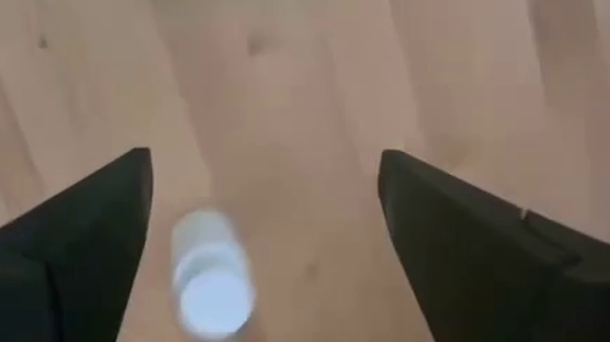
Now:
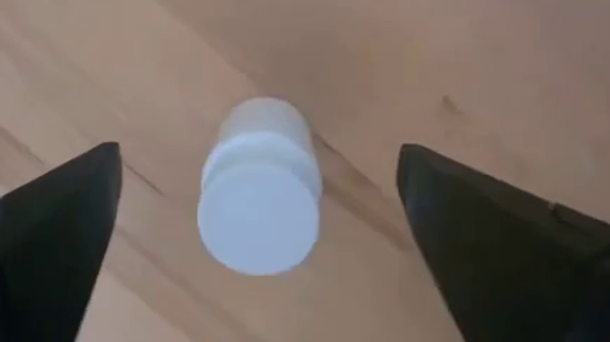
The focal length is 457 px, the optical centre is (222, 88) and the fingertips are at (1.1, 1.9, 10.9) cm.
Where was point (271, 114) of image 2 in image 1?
[221, 228]
